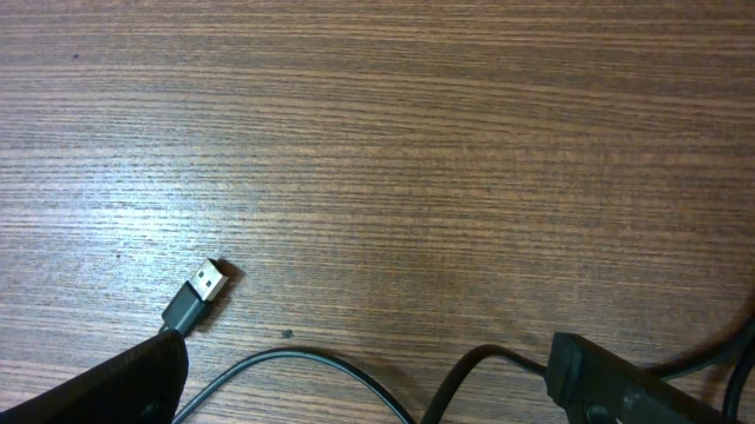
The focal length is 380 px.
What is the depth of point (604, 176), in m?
0.14
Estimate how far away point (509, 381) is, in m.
0.14
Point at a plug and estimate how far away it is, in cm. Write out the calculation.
Location: (186, 310)
Opposite edges: (179, 291), (208, 311)
Apparent size = √((208 - 179)² + (311 - 291)²) = 35 px
True size ≈ 1.4 cm
Distance from the camera = focal length · true size / apparent size = 380 · 1.4 / 35 = 15.2 cm
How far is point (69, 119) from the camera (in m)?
0.17
